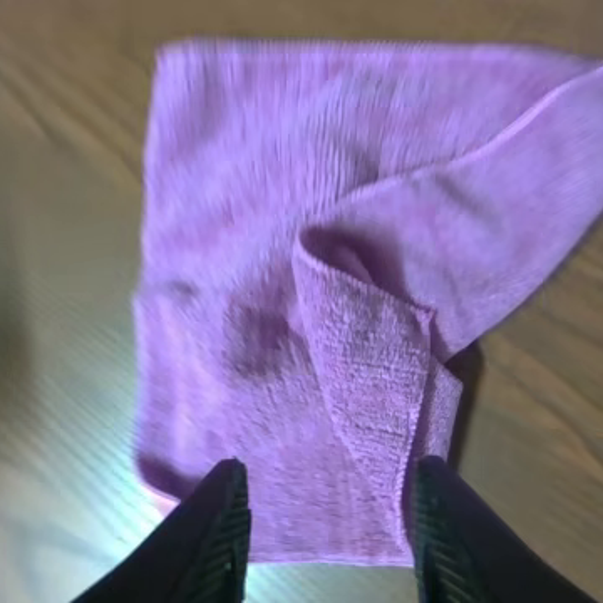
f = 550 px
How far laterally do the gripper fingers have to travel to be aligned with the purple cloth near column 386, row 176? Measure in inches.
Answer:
Right 1.2 inches.
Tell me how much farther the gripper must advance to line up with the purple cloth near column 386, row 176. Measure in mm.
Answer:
200 millimetres.
